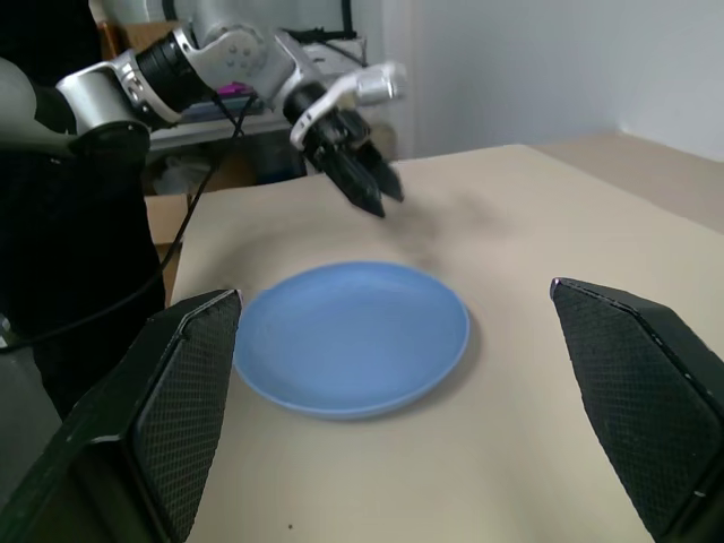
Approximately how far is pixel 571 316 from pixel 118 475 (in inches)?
3.40

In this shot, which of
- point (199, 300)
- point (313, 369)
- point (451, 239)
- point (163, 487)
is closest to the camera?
point (163, 487)

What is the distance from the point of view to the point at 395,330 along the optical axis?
37.5 cm

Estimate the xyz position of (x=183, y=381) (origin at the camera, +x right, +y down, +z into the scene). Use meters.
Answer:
(-0.026, 0.017, 0.069)

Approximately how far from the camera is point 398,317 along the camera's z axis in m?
0.389

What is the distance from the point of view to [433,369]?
0.325 m

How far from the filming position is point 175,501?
0.216 ft

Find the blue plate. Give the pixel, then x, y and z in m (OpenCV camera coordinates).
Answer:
(352,333), at (-0.001, 0.052, 0.380)

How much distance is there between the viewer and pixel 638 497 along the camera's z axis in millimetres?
72

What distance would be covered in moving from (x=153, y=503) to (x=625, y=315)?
8.0cm

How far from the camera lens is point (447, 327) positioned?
1.190ft

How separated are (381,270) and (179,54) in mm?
262

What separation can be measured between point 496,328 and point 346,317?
0.129m

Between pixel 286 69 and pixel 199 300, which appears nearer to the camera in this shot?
pixel 199 300

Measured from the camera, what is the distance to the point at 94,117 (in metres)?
0.371

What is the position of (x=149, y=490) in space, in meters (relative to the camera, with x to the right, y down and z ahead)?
(-0.028, 0.030, 0.060)

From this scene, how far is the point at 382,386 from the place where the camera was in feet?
1.043
